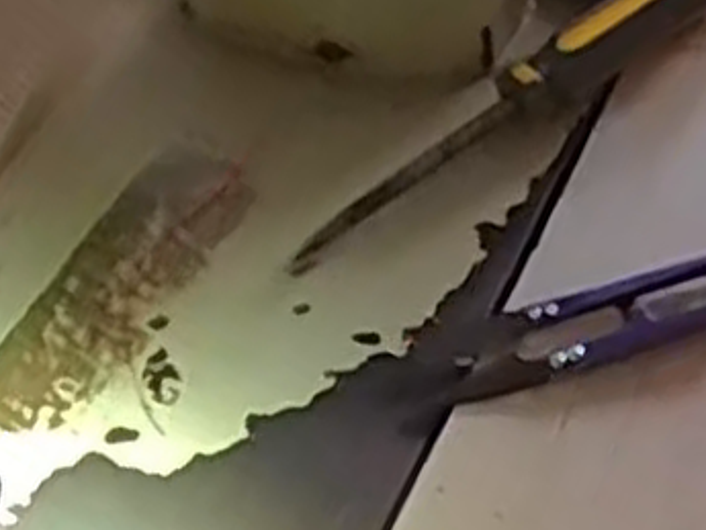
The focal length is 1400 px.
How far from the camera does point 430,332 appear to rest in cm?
38.5

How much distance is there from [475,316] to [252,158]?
3.61 inches

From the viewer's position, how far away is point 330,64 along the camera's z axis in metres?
0.459

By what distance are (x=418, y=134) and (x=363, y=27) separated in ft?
0.133

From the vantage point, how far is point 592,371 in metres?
0.369

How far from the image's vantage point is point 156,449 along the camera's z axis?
366 mm

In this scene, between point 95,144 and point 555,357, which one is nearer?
point 555,357

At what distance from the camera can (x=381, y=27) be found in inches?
17.36

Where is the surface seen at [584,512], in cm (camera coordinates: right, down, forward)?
(5.7, 6.1, 34.7)

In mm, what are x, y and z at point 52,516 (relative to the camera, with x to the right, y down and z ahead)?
(-75, 63, 356)

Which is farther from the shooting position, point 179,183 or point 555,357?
point 179,183

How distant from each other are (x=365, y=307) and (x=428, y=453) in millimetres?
49

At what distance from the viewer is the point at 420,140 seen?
428mm

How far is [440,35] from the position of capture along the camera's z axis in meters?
0.440

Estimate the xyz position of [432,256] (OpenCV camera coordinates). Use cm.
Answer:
(2.3, -0.2, 40.3)

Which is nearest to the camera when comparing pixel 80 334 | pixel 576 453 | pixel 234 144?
pixel 576 453

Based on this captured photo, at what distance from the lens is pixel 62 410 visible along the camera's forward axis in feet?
1.234

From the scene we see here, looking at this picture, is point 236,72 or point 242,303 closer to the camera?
point 242,303

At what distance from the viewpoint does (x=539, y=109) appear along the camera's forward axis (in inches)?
16.60

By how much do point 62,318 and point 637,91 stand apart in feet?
0.605

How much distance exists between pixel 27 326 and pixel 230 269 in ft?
0.191

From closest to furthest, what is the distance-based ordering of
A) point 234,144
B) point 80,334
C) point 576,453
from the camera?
point 576,453 < point 80,334 < point 234,144

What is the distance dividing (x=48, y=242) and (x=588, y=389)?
6.44 inches
